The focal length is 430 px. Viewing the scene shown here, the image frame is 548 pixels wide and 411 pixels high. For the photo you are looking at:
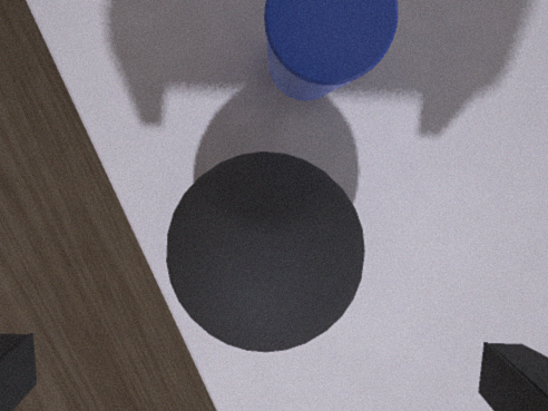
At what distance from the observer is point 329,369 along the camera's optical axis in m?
0.21

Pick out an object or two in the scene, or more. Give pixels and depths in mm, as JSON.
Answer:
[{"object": "cylinder", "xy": [328, 19], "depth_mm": 100}, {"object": "ball", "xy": [265, 252], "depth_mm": 123}]

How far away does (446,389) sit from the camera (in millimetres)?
210

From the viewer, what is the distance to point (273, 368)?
0.683ft

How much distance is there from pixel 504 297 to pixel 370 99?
11.1cm

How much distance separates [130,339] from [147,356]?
4.4cm

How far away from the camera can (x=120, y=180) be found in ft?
0.62

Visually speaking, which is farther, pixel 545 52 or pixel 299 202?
pixel 545 52

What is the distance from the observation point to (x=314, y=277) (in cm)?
12.7

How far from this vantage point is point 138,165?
0.620 feet

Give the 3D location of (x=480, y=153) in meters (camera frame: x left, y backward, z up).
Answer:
(-0.090, -0.188, 0.023)

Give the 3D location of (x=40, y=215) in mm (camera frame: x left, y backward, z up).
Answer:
(257, -462, -11)

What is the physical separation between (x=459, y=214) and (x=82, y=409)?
1.316 feet

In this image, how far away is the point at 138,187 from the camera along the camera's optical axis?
0.19 m

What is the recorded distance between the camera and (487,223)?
0.19 metres

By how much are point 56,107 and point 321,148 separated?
52.7 centimetres
